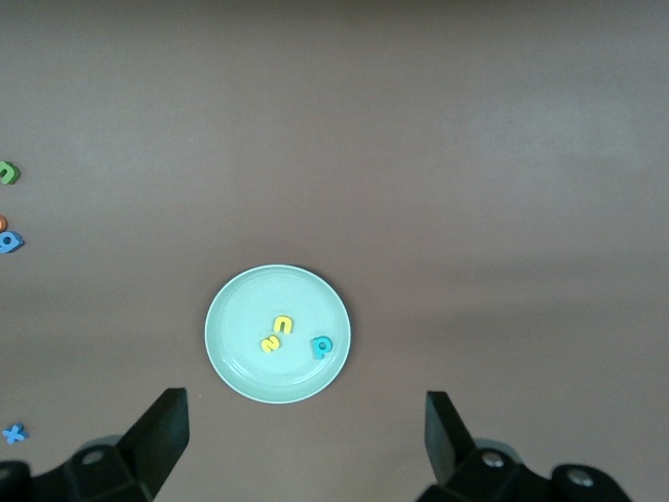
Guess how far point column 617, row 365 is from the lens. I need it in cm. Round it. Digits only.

60

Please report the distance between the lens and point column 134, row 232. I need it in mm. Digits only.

548

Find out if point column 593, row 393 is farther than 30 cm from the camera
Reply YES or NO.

YES

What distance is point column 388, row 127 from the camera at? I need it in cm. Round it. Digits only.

54

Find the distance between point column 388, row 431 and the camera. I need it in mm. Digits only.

602

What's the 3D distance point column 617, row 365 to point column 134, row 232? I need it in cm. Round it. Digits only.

72

